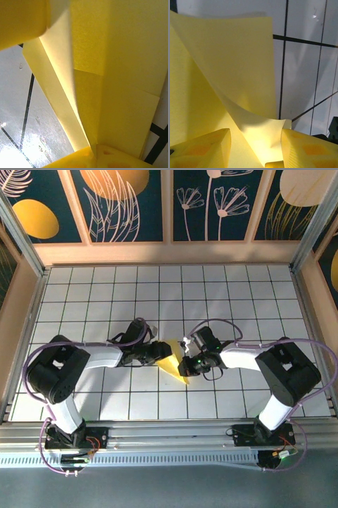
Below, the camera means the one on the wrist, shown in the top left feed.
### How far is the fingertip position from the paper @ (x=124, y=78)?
4.8 centimeters

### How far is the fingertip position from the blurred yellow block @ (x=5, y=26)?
7.8 centimeters

